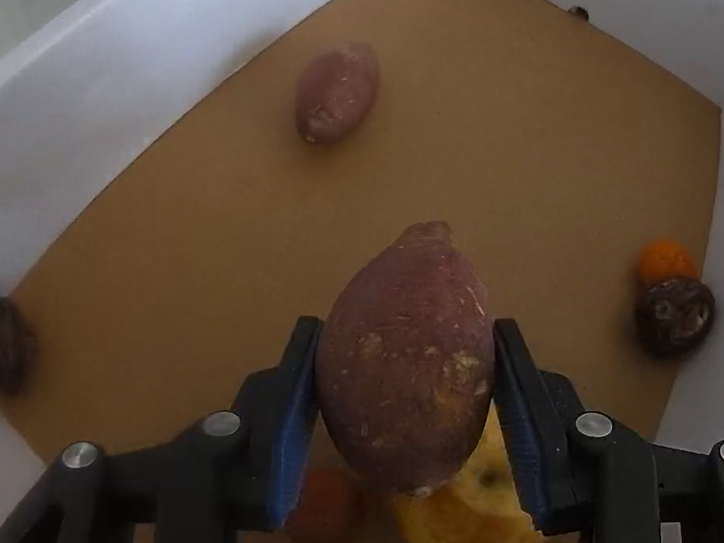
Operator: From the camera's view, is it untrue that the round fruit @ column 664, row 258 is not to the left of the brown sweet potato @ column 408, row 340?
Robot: no
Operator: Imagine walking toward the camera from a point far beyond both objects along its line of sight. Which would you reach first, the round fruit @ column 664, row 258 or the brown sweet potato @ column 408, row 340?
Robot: the round fruit
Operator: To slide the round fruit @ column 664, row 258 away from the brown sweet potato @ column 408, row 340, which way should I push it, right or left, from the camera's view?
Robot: right
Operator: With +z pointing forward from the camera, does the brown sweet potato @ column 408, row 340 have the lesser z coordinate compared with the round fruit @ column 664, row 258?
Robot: yes
